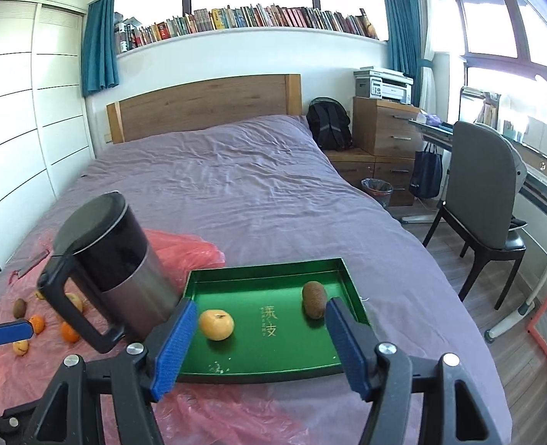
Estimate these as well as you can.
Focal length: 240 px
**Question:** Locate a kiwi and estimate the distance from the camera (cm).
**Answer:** (313, 299), 36.2 cm

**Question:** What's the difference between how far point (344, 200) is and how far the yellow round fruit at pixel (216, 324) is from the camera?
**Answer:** 43.9 cm

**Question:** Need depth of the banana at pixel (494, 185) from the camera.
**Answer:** The camera can't see the banana from here.

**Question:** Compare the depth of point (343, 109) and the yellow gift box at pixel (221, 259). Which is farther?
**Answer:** I can't spot any yellow gift box.

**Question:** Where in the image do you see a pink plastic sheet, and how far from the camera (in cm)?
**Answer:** (230, 417), 20.9 cm

